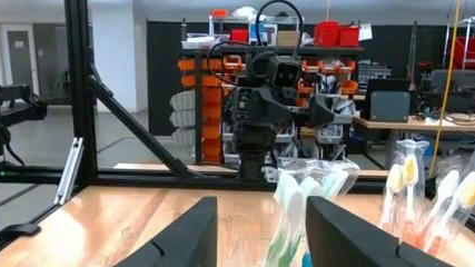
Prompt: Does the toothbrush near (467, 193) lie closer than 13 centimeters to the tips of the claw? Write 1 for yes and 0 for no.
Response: 0

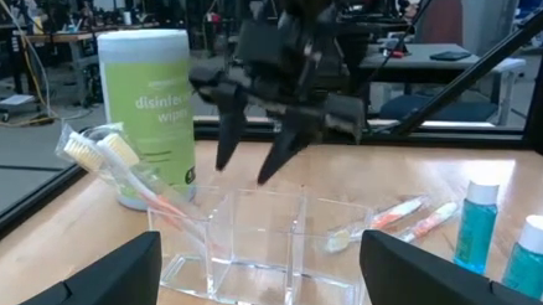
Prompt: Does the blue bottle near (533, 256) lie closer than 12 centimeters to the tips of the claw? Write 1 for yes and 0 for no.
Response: 0

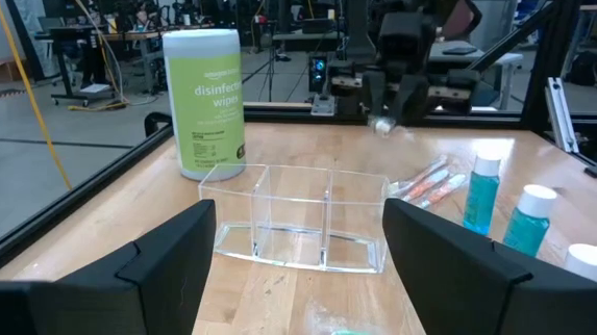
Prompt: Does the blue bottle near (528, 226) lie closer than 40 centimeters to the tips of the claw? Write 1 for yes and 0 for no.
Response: 1

